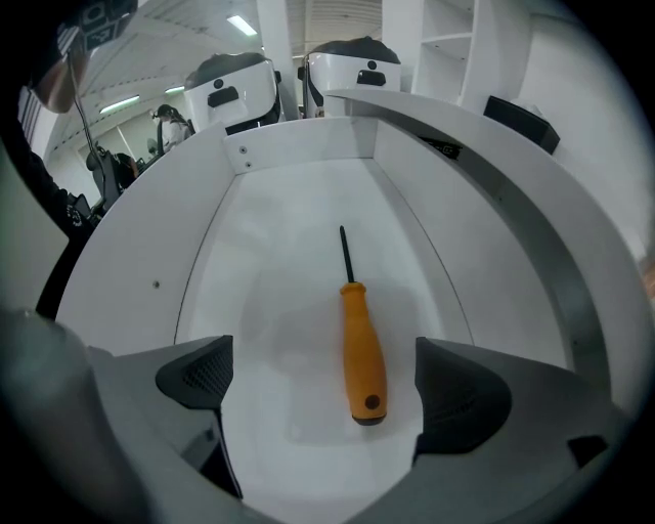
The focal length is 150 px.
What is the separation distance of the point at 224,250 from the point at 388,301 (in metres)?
0.18

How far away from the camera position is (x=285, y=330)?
114 mm

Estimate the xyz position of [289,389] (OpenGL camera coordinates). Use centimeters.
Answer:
(-2.6, -9.1, -9.0)

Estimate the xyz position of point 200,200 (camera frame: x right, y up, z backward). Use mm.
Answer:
(-168, 81, -165)

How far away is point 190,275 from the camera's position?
14.5 cm

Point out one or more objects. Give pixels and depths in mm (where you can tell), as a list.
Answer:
- orange-handled screwdriver (363, 347)
- open white drawer (267, 246): 161 mm

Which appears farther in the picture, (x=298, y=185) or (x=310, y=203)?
(x=298, y=185)

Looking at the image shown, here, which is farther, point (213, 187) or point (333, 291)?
point (213, 187)

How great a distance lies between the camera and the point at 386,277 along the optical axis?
13.5cm

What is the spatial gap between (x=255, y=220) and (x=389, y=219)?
16.7 centimetres

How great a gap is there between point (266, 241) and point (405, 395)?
19.0 cm

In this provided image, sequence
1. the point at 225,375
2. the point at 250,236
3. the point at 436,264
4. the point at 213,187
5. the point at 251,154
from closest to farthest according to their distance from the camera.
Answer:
the point at 225,375 → the point at 436,264 → the point at 250,236 → the point at 213,187 → the point at 251,154

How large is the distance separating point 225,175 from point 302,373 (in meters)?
0.31

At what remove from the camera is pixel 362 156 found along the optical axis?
26.8 centimetres

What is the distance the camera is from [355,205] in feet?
0.62

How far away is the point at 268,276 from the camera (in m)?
0.14

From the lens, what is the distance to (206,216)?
0.18 m

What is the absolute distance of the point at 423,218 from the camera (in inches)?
6.50
